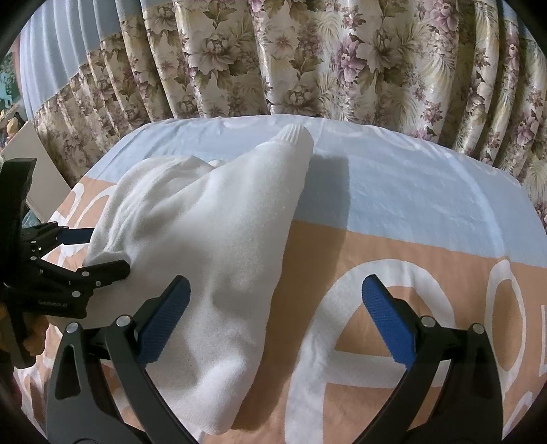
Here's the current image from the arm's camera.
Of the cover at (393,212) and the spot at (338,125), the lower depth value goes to the cover at (393,212).
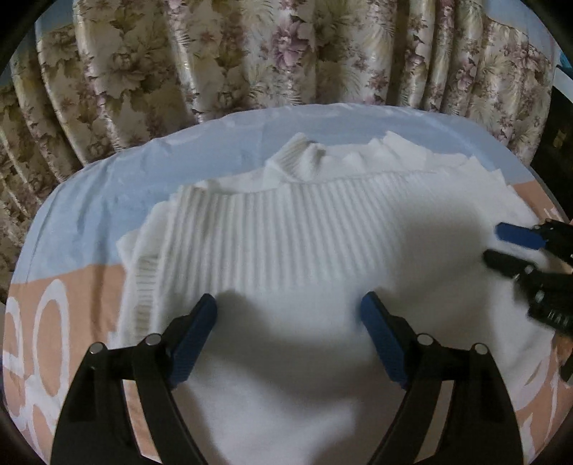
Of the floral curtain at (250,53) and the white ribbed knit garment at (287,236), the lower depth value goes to the white ribbed knit garment.
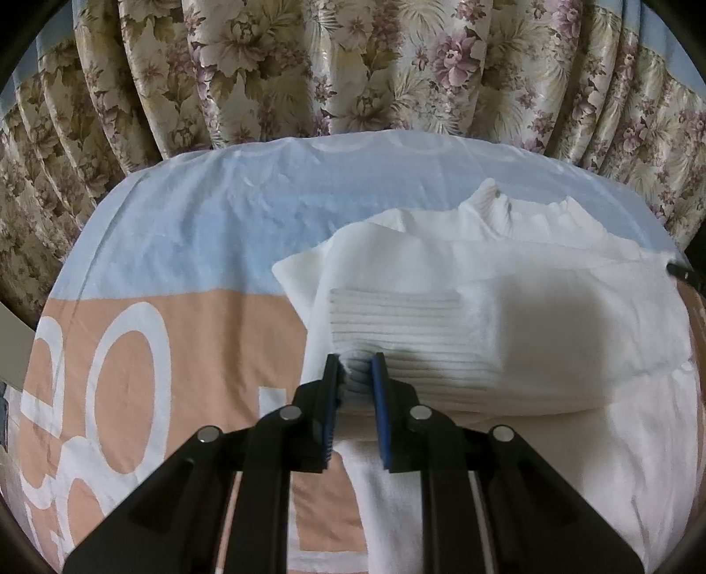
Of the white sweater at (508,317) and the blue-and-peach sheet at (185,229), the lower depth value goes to the white sweater.
